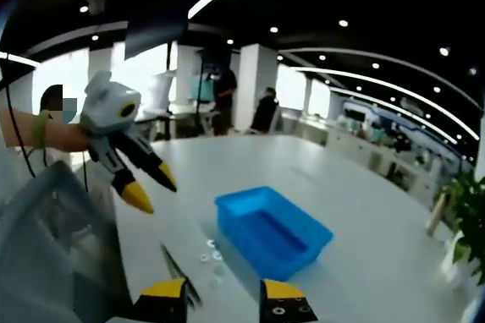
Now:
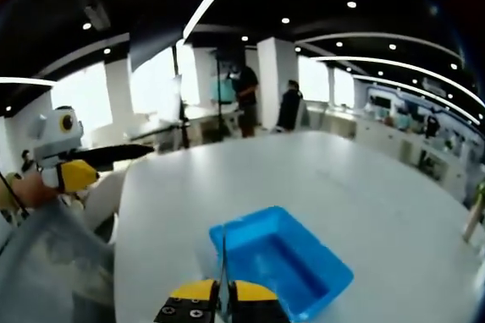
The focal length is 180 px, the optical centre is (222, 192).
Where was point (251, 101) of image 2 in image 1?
[228, 102]
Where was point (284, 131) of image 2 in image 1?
[258, 133]
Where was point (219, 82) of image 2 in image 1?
[201, 81]
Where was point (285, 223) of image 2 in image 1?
[271, 198]
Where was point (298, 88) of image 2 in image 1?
[275, 95]
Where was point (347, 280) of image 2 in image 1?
[327, 239]
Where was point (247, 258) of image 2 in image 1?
[241, 225]
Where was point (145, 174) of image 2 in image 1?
hidden
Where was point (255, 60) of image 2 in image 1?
[236, 64]
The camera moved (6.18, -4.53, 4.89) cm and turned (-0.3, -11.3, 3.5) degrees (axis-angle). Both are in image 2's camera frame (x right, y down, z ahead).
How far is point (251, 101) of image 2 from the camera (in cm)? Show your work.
Match in image 1: (228, 102)
Lens distortion: too large to triangulate
Depth: about 222.6 cm
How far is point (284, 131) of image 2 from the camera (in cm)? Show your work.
Match in image 1: (258, 133)
Lens distortion: too large to triangulate
Depth: about 163.1 cm
